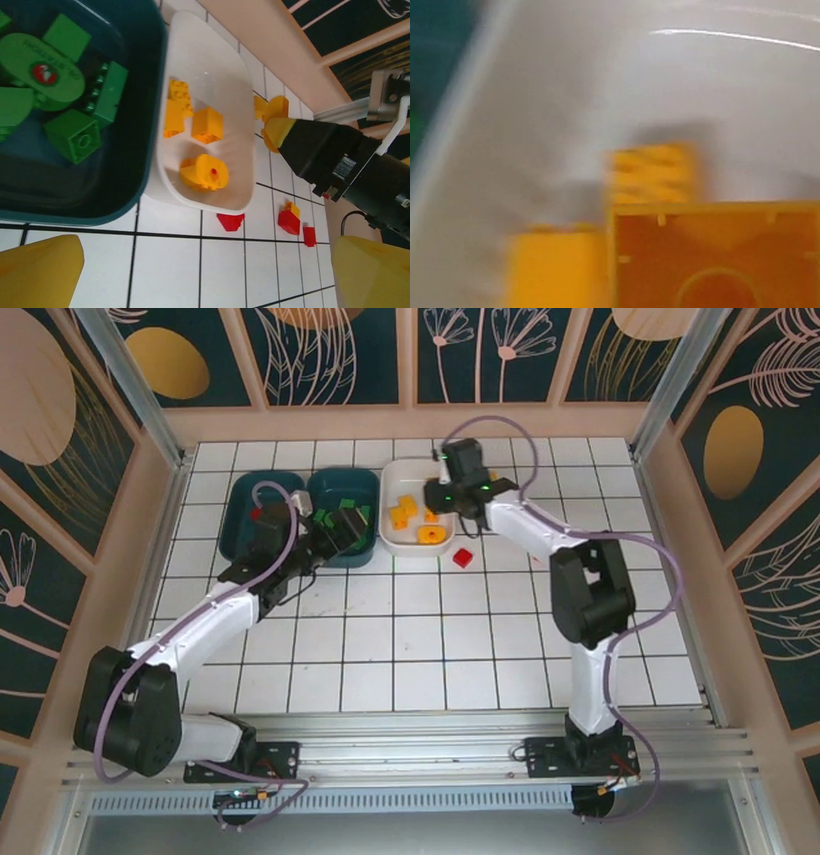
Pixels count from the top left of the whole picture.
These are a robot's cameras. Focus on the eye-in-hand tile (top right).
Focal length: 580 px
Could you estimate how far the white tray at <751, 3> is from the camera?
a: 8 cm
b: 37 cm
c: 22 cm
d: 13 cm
c: 22 cm
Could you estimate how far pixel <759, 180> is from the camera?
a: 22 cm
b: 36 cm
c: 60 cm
a: 22 cm
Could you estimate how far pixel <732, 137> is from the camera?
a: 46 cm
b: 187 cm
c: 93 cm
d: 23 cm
d: 23 cm
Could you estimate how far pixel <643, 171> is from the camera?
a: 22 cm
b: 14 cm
a: 22 cm
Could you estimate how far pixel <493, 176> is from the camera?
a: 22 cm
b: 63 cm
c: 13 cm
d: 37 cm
a: 22 cm
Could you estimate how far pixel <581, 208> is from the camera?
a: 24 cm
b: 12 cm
a: 24 cm
